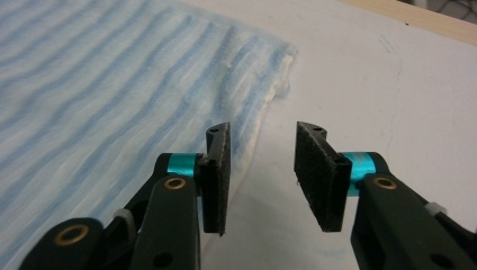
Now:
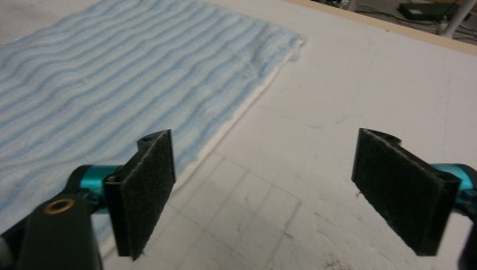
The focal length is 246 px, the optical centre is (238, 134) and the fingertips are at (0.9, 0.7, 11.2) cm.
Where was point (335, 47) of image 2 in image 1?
[341, 64]
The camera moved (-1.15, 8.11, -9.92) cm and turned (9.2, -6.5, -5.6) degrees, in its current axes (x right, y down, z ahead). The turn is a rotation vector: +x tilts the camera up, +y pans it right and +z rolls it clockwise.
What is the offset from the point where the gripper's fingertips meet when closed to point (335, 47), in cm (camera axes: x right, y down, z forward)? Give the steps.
In image 1: (341, 64)
Lens distortion: small
Without the rotation = (341, 64) rotated by (-9.2, 6.5, 5.6) degrees = (377, 114)
Disparity in y = 114 - 47 = 67 px
Pixels from centre = 114 - 134 = -20 px
Depth = (focal length * move down - pixels from centre * move ahead) / disparity = (246 * 8.11 - (-20) * (-9.92)) / 67 = (1995.06 - 198.4) / 67 = 1796.66 / 67 = 26.8 cm
Right of the camera ≈ 10.8 cm
Down from the camera ≈ -9.6 cm
From the fingertips = (right, down, depth) - fingertips = (10.8, -9.6, 26.8) - (0.9, 0.7, 11.2) = (9.9, -10.3, 15.6) cm
Between the fingers? no
